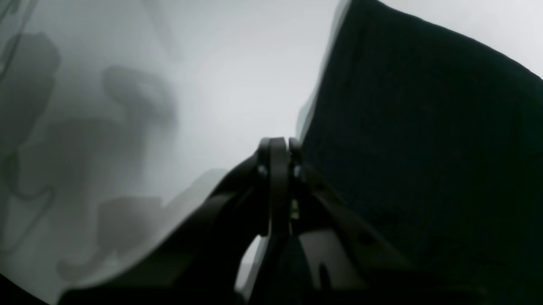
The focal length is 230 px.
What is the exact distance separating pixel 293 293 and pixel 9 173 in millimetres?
256

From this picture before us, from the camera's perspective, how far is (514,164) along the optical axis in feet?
0.723

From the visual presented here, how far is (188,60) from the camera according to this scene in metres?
0.208

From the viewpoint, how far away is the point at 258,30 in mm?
214

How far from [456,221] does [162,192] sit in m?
0.272

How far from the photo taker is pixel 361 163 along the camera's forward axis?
0.709ft

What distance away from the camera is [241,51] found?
21.2 centimetres

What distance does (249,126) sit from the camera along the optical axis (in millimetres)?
208

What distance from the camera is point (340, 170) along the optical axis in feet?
0.697

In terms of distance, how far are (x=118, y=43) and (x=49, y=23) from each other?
6.0 centimetres

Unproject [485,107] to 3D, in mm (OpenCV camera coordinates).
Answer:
(205, -47, 223)

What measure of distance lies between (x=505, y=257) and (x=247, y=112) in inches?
10.97

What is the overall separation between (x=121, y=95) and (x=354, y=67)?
213mm

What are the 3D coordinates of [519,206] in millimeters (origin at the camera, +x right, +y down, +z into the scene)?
(234, 49, 218)

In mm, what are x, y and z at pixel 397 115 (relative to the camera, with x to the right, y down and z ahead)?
(117, -38, 221)

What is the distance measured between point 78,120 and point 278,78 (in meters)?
0.176

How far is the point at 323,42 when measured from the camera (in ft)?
0.715

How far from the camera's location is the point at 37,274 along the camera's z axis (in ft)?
0.612
